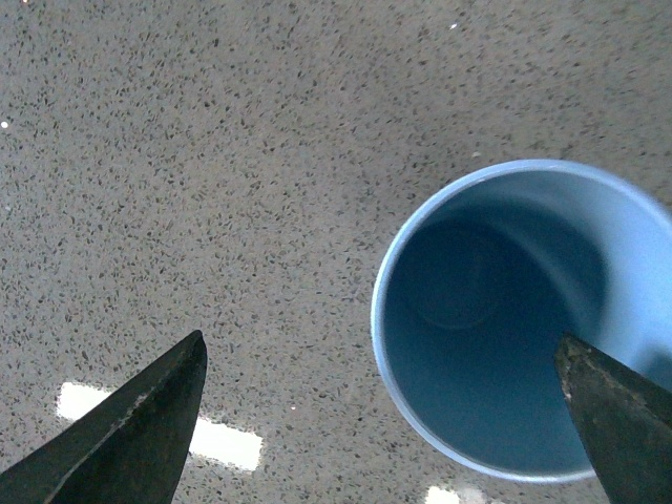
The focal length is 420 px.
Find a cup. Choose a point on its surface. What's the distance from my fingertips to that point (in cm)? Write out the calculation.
Where the fingertips would meet: pixel (372, 346), depth ≈ 10.2 cm
Cup: pixel (504, 316), depth ≈ 19.5 cm
Ahead = object depth - fingertip depth = 19.5 - 10.2 = 9.3 cm
Right of the fingertips ≈ 7.0 cm
Down from the fingertips ≈ 0.6 cm
Distance = sqrt(ahead^2 + right^2 + down^2) = sqrt(9.3^2 + 7.0^2 + 0.6^2) = 11.7 cm
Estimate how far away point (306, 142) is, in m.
0.211
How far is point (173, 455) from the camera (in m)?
0.084
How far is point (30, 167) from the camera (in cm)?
22.4
